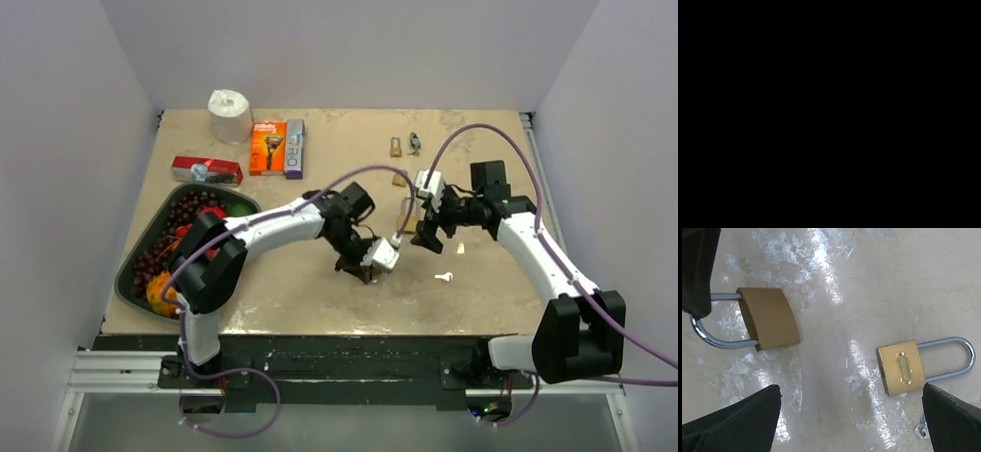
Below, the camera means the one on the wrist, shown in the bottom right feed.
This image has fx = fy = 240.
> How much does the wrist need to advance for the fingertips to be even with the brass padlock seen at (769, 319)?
About 0.109 meters along the axis.
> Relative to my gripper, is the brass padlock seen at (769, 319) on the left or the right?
The brass padlock seen at (769, 319)? left.
